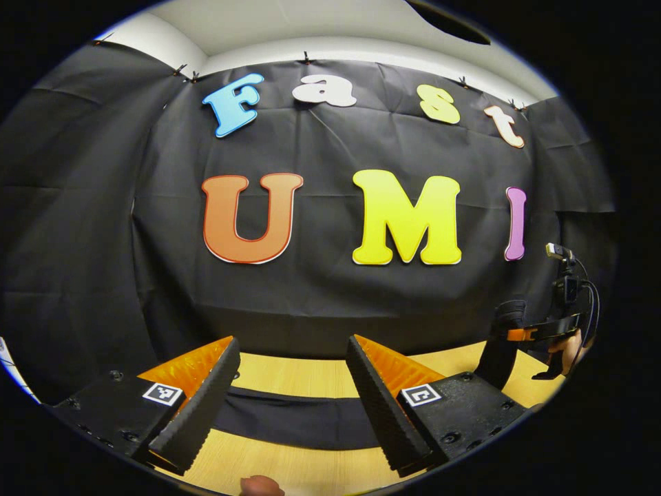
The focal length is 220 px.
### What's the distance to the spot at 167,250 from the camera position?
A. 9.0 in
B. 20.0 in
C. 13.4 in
B

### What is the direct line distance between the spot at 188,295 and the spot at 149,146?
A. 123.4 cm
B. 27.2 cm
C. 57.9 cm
C

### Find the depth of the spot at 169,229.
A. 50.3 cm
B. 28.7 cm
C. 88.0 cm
A

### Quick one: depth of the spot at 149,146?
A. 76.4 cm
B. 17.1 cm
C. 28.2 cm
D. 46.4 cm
D

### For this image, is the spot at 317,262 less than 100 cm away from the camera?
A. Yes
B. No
A

